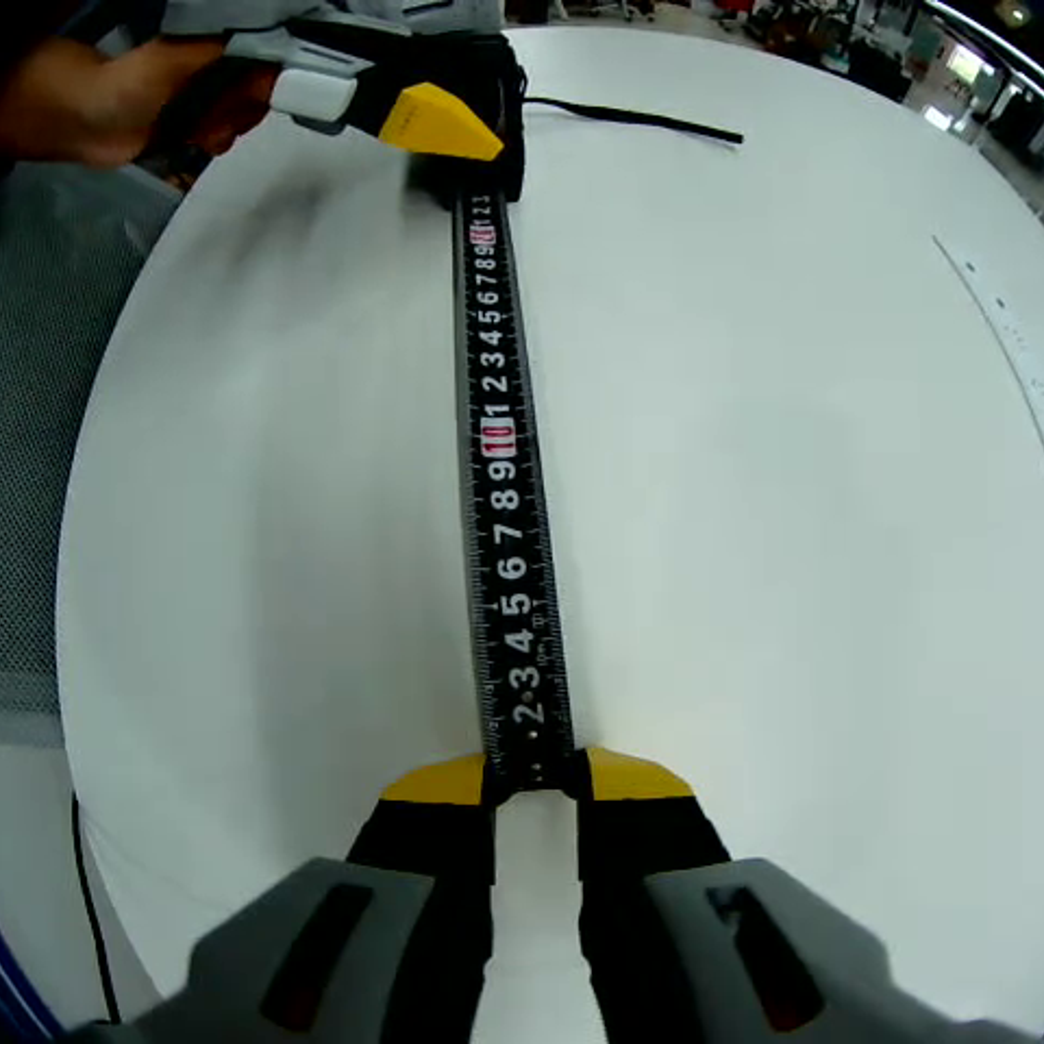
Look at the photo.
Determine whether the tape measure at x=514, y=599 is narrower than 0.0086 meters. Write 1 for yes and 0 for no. 0
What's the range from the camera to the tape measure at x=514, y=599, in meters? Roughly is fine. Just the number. 0.12
